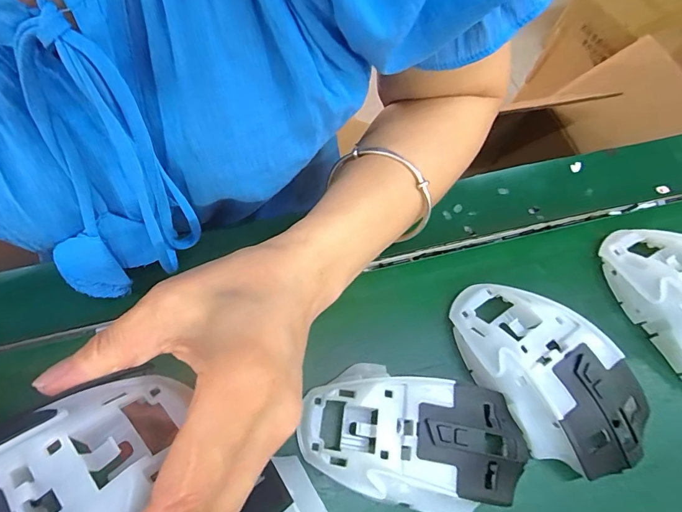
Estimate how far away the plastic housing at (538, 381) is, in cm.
22.6
